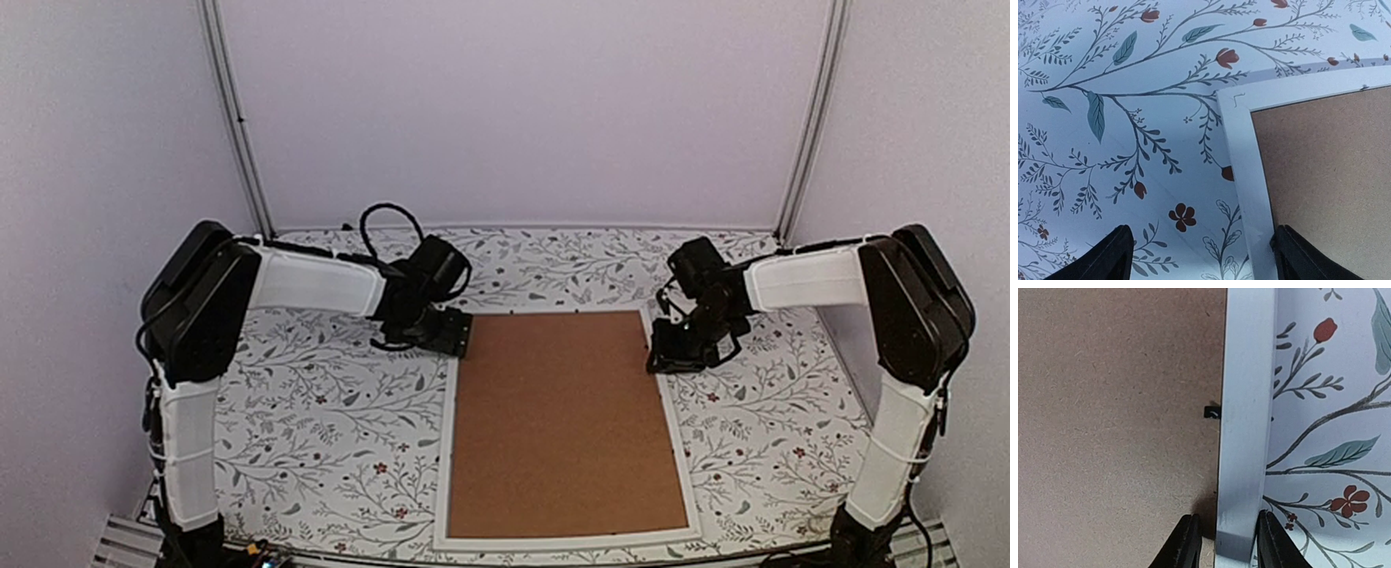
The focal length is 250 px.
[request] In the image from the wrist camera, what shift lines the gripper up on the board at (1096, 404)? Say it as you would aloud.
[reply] Left: two inches; up: two inches
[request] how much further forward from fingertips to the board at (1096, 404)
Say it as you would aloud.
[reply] One inch
